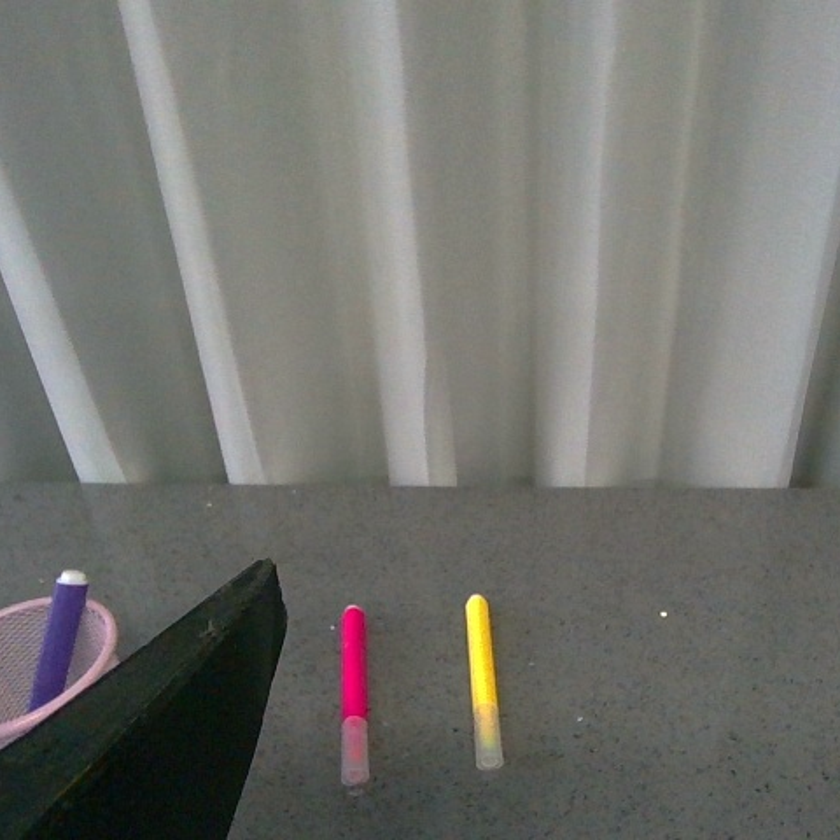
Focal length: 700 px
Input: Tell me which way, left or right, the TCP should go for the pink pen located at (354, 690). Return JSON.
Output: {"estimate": "left"}
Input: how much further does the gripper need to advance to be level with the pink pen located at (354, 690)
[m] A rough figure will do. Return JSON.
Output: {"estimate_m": 0.22}
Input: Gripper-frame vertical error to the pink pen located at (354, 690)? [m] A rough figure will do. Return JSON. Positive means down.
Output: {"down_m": 0.29}
